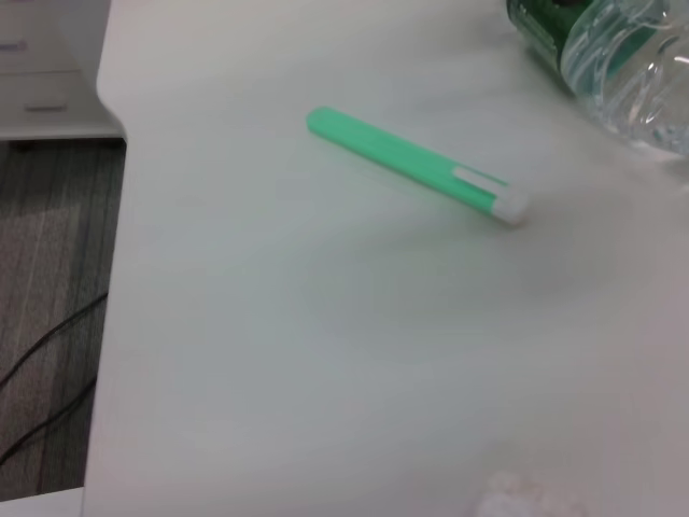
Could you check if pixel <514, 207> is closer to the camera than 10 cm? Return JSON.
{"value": false}
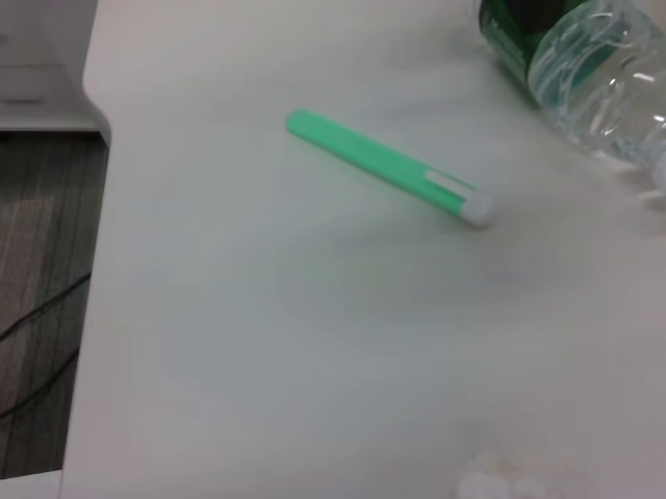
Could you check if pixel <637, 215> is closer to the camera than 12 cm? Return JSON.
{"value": false}
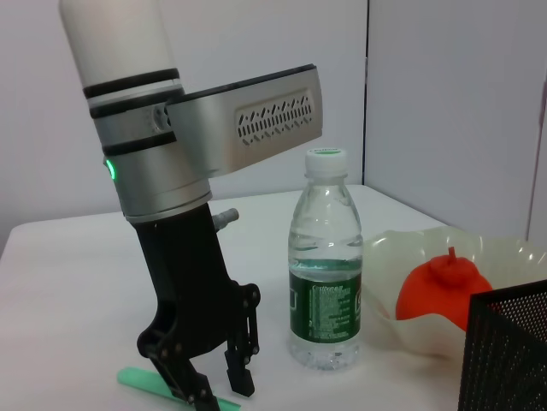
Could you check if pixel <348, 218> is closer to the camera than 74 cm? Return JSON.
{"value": true}
